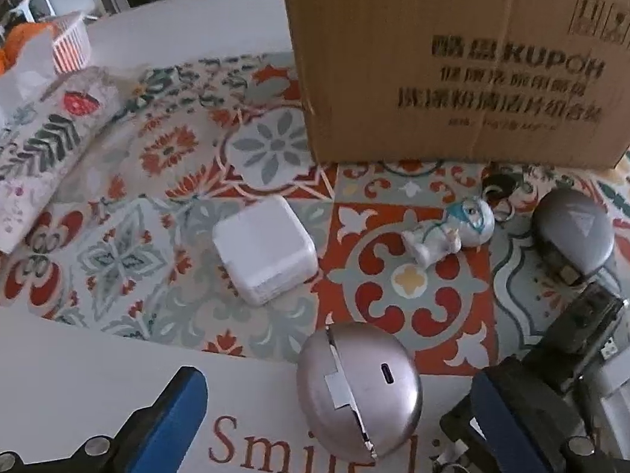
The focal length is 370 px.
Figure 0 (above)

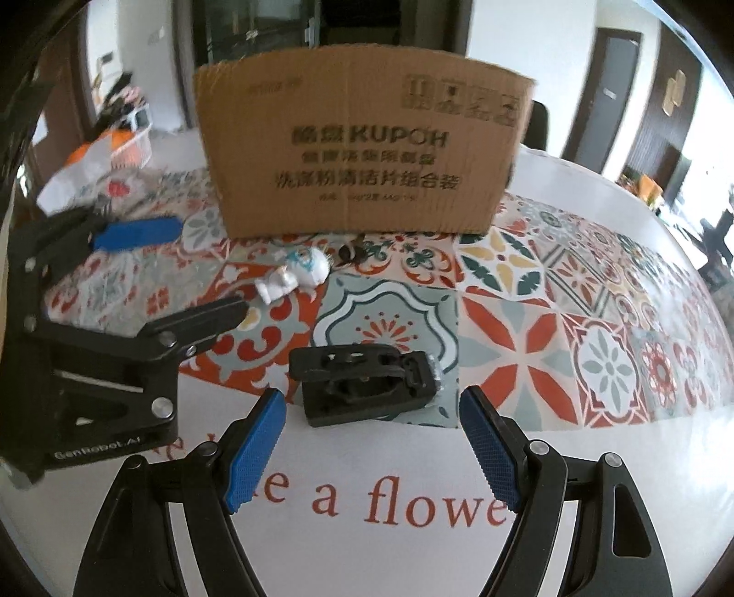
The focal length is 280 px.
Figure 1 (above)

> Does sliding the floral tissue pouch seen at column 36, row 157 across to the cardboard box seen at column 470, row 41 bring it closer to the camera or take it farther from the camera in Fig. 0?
closer
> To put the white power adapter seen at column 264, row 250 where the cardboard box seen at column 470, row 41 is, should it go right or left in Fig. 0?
right
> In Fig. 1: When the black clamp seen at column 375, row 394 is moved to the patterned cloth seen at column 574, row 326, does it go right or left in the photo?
right
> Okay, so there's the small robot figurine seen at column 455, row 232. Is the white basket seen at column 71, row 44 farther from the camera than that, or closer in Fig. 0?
farther
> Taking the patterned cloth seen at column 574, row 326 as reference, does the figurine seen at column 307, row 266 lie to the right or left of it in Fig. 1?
left
